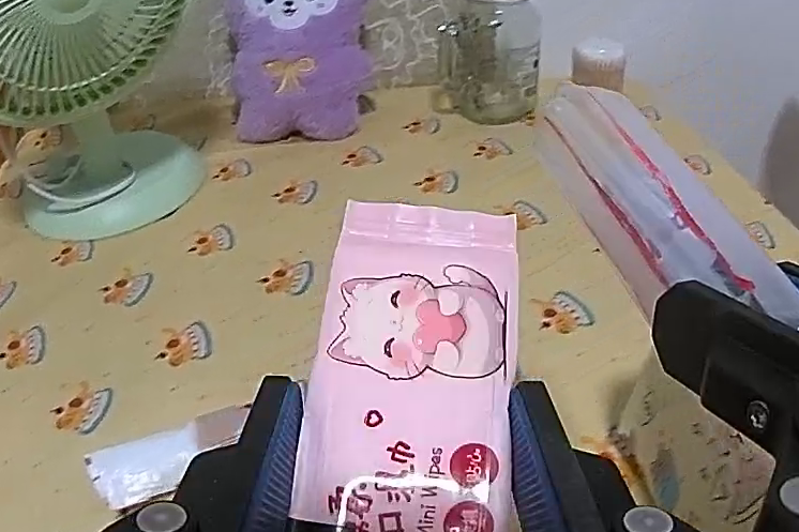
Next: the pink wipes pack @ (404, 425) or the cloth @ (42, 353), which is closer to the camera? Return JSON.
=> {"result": "pink wipes pack"}
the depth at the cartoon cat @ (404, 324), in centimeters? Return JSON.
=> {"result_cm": 12.7}
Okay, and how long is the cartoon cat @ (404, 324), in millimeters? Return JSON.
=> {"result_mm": 32}
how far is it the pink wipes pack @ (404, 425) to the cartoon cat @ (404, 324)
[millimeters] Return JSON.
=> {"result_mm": 21}
